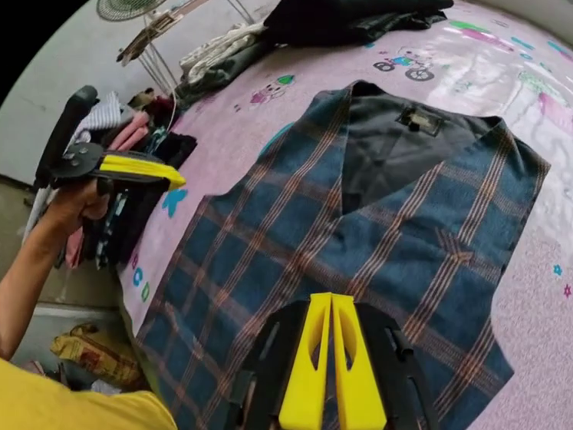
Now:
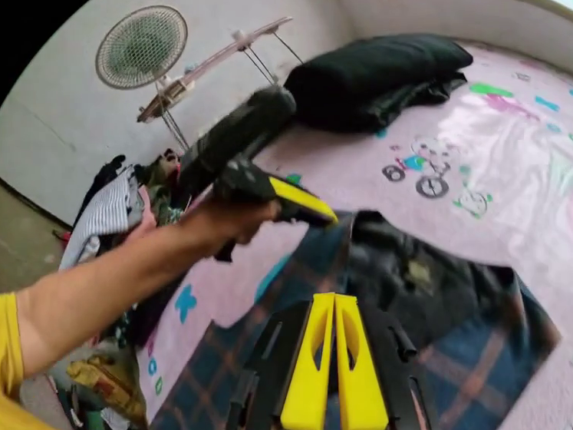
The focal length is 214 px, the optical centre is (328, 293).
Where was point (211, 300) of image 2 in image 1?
[204, 183]
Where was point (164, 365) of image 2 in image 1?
[151, 268]
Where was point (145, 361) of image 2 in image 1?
[129, 276]
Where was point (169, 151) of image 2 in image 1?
[147, 87]
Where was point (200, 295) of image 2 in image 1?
[191, 184]
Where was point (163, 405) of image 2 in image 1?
[151, 305]
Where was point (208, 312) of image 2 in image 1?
[200, 193]
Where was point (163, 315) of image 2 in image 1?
[148, 223]
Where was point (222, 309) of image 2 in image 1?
[217, 184]
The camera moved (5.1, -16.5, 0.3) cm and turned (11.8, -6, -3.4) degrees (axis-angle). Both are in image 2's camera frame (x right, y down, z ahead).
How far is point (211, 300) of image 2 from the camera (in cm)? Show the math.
Same point in image 1: (204, 183)
Lens distortion: too large to triangulate
Depth by eye ≈ 40.6 cm
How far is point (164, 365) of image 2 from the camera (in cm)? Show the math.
Same point in image 1: (151, 268)
Lens distortion: too large to triangulate
Depth by eye ≈ 40.4 cm
